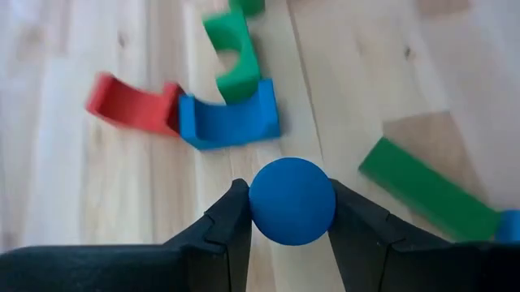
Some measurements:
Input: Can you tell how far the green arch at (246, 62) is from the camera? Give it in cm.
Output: 17.0 cm
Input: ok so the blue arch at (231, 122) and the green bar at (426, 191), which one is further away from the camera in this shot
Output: the blue arch
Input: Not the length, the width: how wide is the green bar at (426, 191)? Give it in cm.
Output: 2.5 cm
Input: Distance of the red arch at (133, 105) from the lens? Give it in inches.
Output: 7.6 in
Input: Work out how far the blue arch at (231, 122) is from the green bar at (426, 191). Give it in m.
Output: 0.126 m
